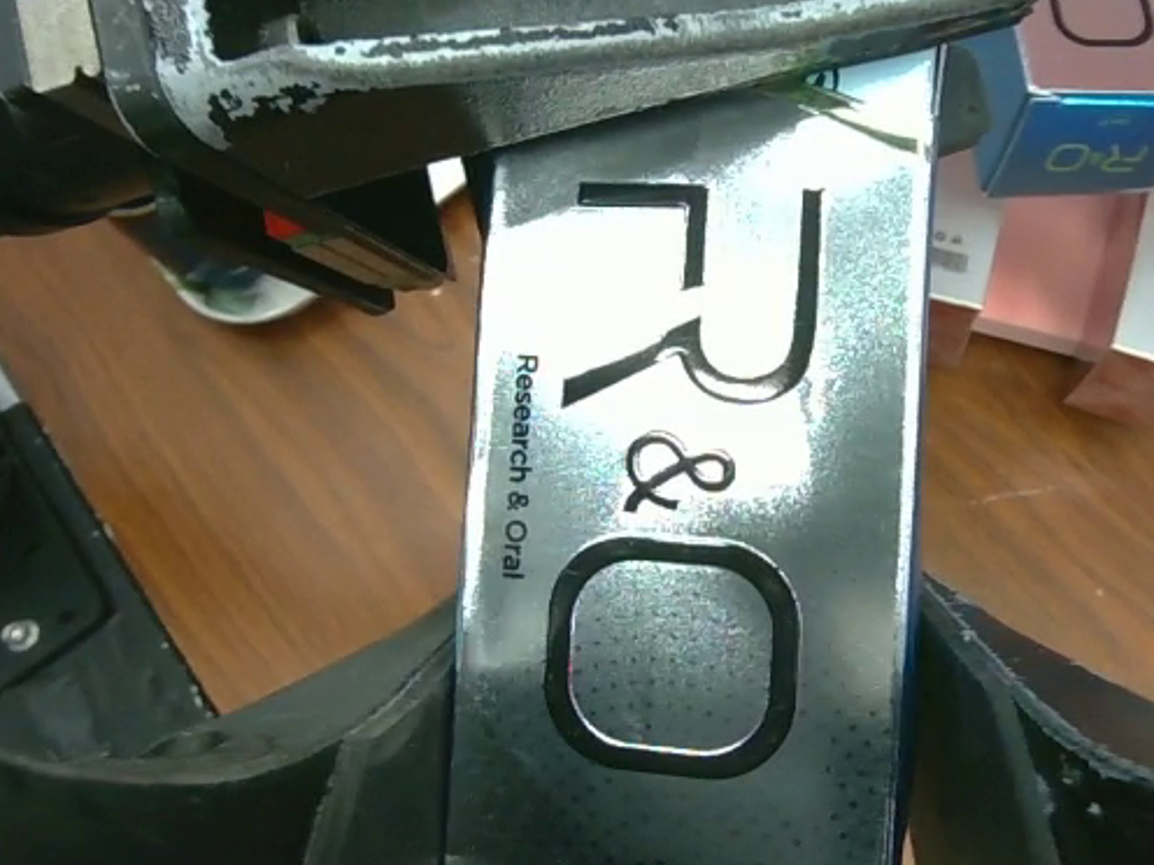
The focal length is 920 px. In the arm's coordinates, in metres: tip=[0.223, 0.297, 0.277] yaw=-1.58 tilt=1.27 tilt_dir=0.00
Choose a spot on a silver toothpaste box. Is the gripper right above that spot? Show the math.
Silver toothpaste box: pixel (699, 475)
Where the gripper would land: (707, 573)
Error right in the picture ≈ 0.002 m
Error up in the picture ≈ -0.005 m, after correcting for the viewing angle (in raw pixels, the point is above the landing spot)
Picture right, in the arm's axes = (cos(yaw), sin(yaw)) = (cos(-1.58), sin(-1.58)) = (-0.009, -1.000)
Picture up, in the arm's axes = (-sin(yaw), cos(yaw)) = (1.000, -0.009)
Move = error right × picture right + error up × picture up = 0.002 × (-0.009, -1.000) + (-0.005) × (1.000, -0.009) = (-0.005, -0.002) m
New position = tip + move = (0.223, 0.297) + (-0.005, -0.002) = (0.218, 0.295) m
Distance to move = √((-0.005)² + (-0.002)²) = 0.005 m
Lined up (within 0.02 m)? 0.005 < 0.02, so yes
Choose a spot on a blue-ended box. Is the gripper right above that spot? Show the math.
Blue-ended box: pixel (1099, 145)
Where the gripper would land: (707, 573)
Error right in the picture ≈ 0.097 m
Error up in the picture ≈ 0.122 m
Picture right, in the arm's axes = (cos(yaw), sin(yaw)) = (cos(-1.58), sin(-1.58)) = (-0.009, -1.000)
Picture up, in the arm's axes = (-sin(yaw), cos(yaw)) = (1.000, -0.009)
Move = error right × picture right + error up × picture up = 0.097 × (-0.009, -1.000) + 0.122 × (1.000, -0.009) = (0.121, -0.098) m
New position = tip + move = (0.223, 0.297) + (0.121, -0.098) = (0.344, 0.199) m
Distance to move = √(0.121² + (-0.098)²) = 0.156 m
Lined up (within 0.02 m)? 0.156 ≥ 0.02, so no
